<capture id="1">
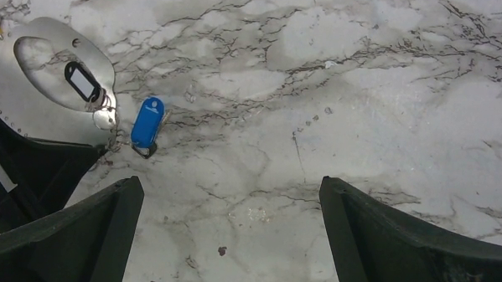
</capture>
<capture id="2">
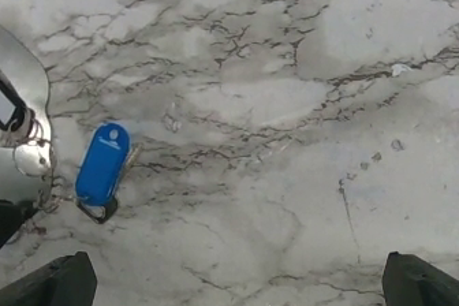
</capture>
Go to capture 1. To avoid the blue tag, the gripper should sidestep right.
